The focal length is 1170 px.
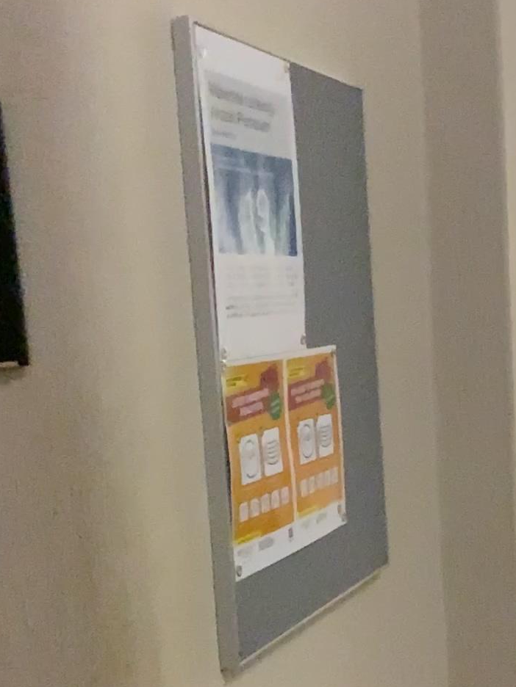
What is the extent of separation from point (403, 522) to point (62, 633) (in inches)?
29.3

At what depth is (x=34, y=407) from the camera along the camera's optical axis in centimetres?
96

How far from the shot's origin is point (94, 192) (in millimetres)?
959

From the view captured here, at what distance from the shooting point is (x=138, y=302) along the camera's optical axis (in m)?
1.00

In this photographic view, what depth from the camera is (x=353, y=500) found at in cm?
138

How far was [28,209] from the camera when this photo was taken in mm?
956

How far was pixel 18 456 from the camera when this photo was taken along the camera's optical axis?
3.18 ft

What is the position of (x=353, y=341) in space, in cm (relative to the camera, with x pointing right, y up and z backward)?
(11, 0, -141)

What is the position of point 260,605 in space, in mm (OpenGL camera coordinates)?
(2, -262, -1148)

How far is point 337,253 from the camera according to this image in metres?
1.38

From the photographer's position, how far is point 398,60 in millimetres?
1669

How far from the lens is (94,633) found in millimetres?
960

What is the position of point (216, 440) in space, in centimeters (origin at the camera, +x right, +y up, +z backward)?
(-4, -9, -108)
